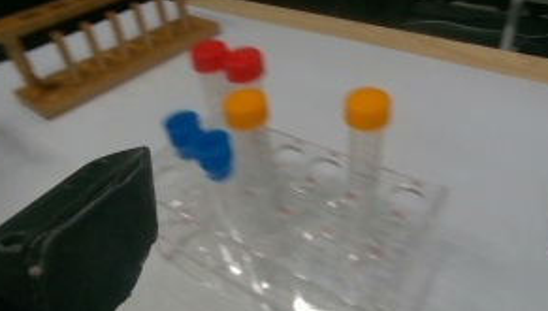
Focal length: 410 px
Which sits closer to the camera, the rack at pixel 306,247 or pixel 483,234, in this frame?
the rack at pixel 306,247

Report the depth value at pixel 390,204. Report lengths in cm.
20 centimetres

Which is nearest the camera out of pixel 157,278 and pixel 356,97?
pixel 356,97

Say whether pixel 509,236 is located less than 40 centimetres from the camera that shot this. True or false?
true

